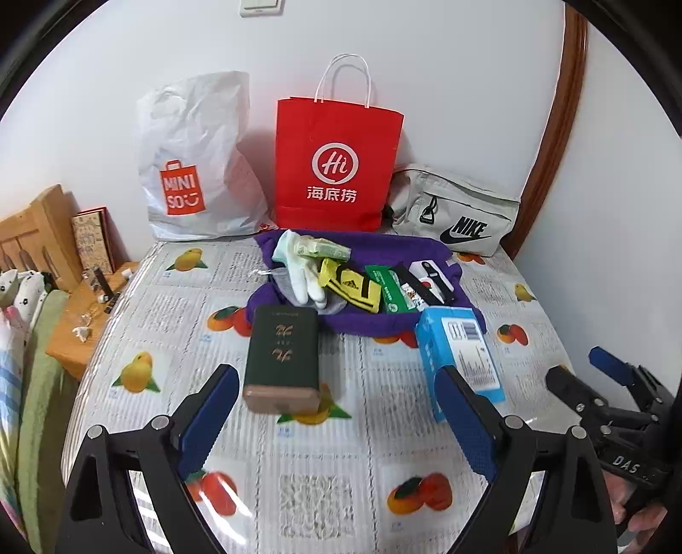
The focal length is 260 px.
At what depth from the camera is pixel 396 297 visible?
0.427 metres

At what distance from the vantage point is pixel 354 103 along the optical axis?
455mm

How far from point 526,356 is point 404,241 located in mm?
339

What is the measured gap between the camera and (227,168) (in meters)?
0.367

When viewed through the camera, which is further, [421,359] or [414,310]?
[414,310]

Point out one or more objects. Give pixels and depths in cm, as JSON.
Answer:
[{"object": "green box", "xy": [281, 356], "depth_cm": 27.0}]

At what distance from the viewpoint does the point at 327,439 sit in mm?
269

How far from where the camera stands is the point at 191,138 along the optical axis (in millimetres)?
311

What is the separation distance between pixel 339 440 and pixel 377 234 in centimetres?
38.3

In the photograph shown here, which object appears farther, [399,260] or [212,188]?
[399,260]

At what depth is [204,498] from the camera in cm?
19.1

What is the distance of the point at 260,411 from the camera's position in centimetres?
26.9

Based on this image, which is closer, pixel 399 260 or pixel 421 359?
pixel 421 359

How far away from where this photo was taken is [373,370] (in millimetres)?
344

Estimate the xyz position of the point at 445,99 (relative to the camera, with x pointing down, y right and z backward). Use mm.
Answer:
(-458, 253, -445)

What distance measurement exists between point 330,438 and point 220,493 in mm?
145

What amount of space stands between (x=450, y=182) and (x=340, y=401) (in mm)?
479

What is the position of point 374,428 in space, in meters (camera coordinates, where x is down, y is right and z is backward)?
(0.160, 0.045, -0.285)
